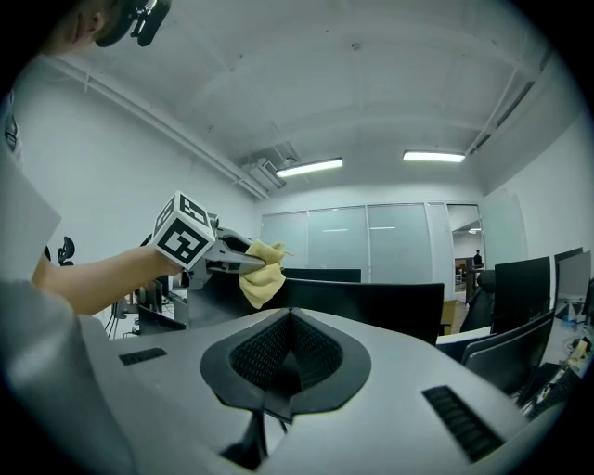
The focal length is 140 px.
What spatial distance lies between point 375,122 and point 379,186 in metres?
1.193

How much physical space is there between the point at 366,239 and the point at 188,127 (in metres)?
3.730

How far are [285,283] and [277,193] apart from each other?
10.966ft

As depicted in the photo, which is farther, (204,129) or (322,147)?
(322,147)

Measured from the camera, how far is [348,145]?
8.213ft

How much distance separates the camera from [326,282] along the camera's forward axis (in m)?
0.200

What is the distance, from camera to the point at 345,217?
263.3cm

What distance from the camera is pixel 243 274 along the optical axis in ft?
0.869

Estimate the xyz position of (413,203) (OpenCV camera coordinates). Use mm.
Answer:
(2246, -662, 2159)

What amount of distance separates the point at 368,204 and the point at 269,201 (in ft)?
7.382

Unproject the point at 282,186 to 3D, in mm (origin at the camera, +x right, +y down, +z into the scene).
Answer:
(-304, -1258, 3229)

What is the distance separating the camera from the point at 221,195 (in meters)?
2.522

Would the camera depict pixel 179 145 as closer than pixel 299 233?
Yes

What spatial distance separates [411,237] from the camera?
6.895 ft

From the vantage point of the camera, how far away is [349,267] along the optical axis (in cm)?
244.2

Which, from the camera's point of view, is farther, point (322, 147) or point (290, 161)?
point (322, 147)

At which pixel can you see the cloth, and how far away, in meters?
(262, 278), 0.256 meters

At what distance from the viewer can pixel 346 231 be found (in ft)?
8.458
